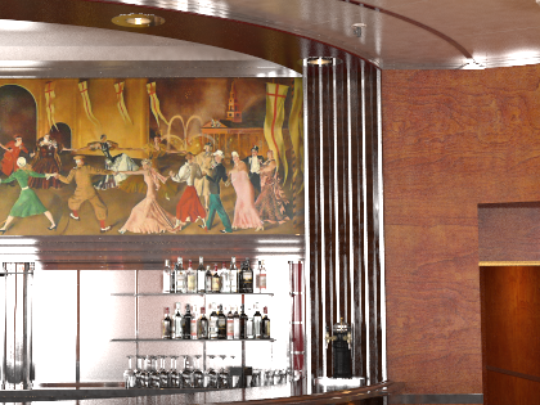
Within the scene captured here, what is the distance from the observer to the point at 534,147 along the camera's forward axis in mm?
9206

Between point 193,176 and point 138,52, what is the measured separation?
3.76 feet

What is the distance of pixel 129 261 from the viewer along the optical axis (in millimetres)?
9407

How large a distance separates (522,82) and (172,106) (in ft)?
9.39

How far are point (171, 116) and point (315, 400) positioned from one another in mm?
3059

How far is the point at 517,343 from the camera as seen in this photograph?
47.9 feet

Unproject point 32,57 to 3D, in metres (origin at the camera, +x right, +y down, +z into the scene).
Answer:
(-1.99, -1.22, 9.45)

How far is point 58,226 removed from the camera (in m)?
9.41

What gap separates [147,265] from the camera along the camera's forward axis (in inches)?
379

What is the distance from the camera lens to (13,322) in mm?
9321

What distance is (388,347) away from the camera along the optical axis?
30.2ft

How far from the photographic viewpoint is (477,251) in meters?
9.32

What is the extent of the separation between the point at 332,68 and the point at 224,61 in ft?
3.07

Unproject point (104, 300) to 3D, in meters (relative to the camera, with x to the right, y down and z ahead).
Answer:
(-1.40, 0.83, 9.59)

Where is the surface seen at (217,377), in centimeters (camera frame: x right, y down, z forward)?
(-43, 142, 926)

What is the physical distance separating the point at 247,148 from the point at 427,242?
167 centimetres

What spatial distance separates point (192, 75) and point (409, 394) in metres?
3.15

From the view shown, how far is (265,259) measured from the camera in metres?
9.47
